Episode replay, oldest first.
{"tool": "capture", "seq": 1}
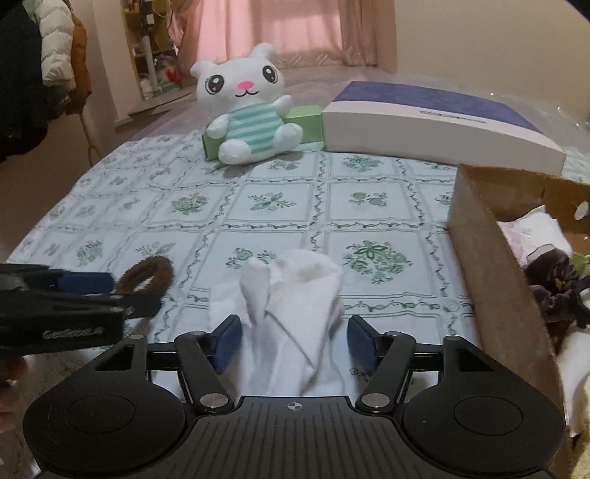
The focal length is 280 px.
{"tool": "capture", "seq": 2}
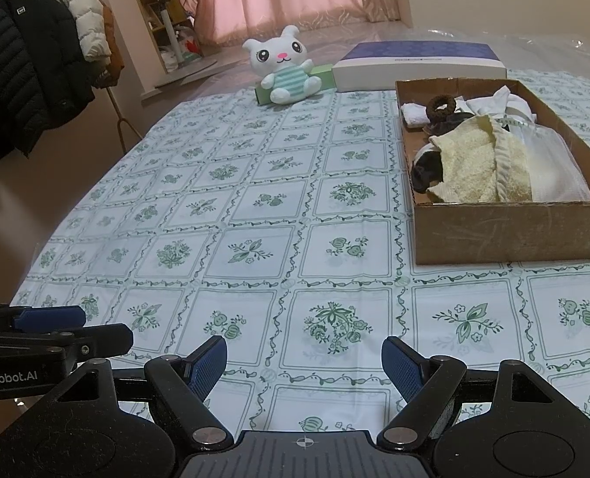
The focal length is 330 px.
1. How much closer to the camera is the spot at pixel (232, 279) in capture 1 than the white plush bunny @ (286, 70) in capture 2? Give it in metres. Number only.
0.408
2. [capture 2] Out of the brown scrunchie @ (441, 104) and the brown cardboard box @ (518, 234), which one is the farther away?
brown scrunchie
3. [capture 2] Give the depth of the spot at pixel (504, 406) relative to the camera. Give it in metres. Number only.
0.060
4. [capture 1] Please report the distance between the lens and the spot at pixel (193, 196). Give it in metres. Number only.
0.311
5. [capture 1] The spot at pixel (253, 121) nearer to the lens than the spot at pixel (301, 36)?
Yep.
